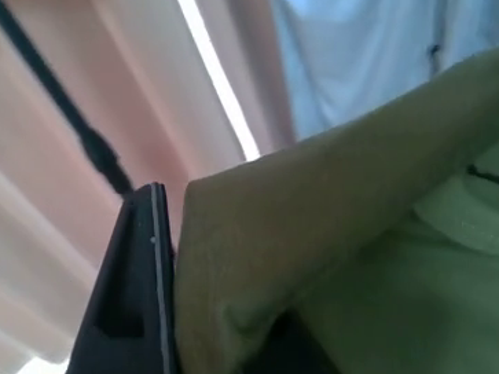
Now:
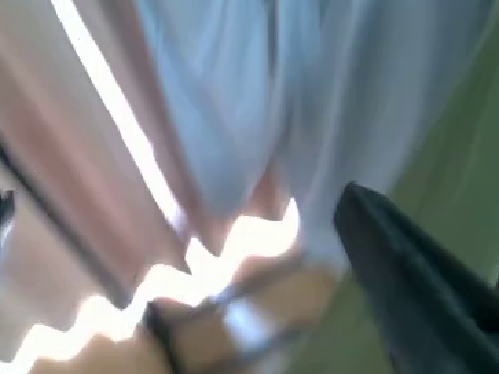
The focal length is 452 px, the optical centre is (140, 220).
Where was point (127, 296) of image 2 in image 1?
hidden
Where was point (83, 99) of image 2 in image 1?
[210, 130]
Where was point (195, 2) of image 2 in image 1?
[344, 46]
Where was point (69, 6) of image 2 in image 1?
[207, 42]
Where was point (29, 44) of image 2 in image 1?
[163, 77]
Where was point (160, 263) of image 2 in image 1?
hidden
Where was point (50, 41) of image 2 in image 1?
[184, 75]
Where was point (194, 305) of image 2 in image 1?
hidden
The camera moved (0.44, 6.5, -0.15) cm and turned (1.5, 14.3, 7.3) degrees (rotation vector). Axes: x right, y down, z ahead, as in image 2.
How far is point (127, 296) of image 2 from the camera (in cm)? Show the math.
Same point in image 1: hidden, so can't triangulate
Depth by eye ≈ 115.2 cm
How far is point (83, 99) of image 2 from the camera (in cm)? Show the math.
Same point in image 1: (210, 130)
Lens distortion: small
With the camera's turn undone = (210, 130) rotated by (-1.5, -14.3, -7.3) degrees = (86, 142)
Shift in y = 142 − 99 = 43 px
Pixels from centre = 142 − 220 = -78 px
Depth = (focal length × move down − pixels from centre × move ahead) ÷ shift = (452 × 6.5 − (-78) × (-0.15)) ÷ 43 = (2938 − 11.7) ÷ 43 = 2926.3 ÷ 43 = 68.1 cm
